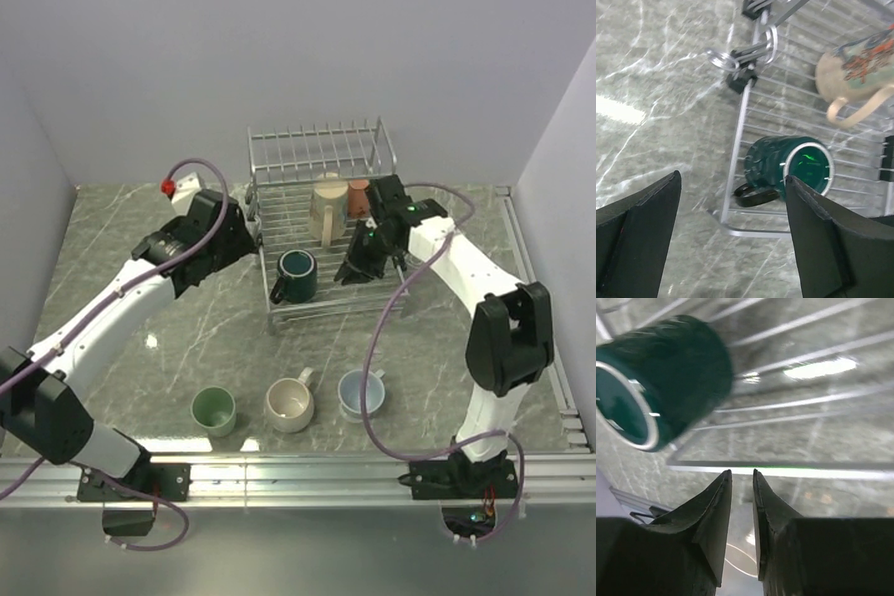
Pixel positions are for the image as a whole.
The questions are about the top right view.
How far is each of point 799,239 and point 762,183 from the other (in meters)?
0.191

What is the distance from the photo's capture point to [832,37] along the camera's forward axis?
44.4cm

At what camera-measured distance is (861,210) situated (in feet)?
1.608

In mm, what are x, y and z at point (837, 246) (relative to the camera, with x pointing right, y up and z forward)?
(26, -28, 69)

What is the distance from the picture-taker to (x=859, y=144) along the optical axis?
48.2cm

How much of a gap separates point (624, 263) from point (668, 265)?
30.3cm

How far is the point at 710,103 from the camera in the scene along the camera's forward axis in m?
0.361

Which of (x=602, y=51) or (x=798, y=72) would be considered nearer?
(x=602, y=51)

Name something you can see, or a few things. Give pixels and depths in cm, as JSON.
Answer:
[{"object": "teal mug", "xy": [792, 167], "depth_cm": 28.4}, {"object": "cream mug", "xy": [874, 62], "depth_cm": 29.2}]

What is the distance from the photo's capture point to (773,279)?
414mm

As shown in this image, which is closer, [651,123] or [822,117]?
[651,123]

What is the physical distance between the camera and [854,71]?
31.7cm

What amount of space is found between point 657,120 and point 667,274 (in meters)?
0.220

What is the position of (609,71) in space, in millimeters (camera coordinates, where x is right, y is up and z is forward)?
(-174, 99, 308)

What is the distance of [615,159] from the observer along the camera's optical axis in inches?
12.35

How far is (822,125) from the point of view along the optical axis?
1.456 feet

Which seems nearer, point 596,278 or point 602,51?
point 596,278

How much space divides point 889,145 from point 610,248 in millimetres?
473
